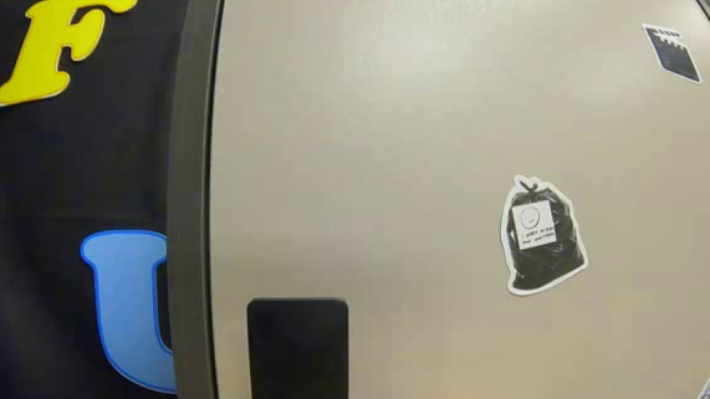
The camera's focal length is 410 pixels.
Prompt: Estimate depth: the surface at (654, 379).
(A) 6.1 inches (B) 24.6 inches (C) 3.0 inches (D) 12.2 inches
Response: (A) 6.1 inches

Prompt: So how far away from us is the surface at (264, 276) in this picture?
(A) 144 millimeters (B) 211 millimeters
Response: (A) 144 millimeters

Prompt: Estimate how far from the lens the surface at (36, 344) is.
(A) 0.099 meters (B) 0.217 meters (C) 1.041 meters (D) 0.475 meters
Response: (D) 0.475 meters

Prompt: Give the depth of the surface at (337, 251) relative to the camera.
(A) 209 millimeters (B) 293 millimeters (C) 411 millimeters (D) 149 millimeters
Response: (D) 149 millimeters

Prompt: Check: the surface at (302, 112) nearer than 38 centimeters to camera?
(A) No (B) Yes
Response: (B) Yes

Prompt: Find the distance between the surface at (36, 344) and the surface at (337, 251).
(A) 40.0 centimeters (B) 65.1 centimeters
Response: (B) 65.1 centimeters

